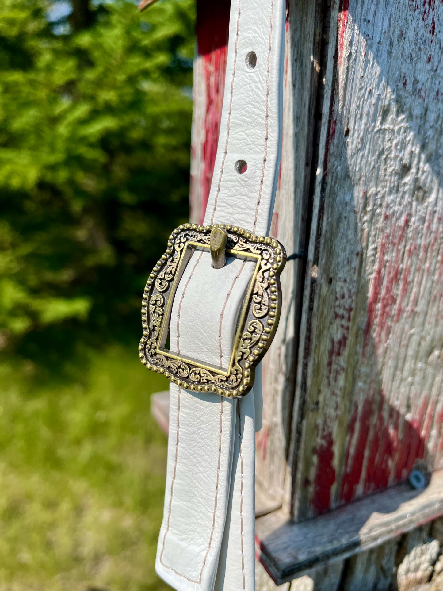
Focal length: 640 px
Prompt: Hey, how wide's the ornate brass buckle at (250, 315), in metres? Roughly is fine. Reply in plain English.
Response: The breadth of the ornate brass buckle at (250, 315) is about 0.04 metres.

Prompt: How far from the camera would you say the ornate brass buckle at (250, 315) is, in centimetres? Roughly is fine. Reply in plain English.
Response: Measured from the camera, the ornate brass buckle at (250, 315) is 18 centimetres away.

